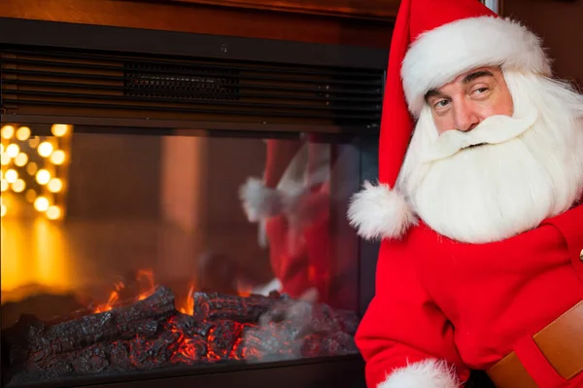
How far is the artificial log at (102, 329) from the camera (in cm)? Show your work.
Endpoints: (10, 346), (174, 306)
Actual size ~ 40.0 cm
Size in pixels = sqrt((174 - 10)**2 + (346 - 306)**2) = 169 px
Focal length ~ 610 px
Distance from the camera = focal length * actual size / size in pixels = 610 * 40.0 / 169 = 144.4 cm
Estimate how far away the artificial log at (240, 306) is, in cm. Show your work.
Endpoints: (193, 300), (274, 305)
Actual size ~ 20.6 cm
Size in pixels = sqrt((274 - 193)**2 + (305 - 300)**2) = 81 px
Distance from the camera = focal length * actual size / size in pixels = 610 * 20.6 / 81 = 155.1 cm
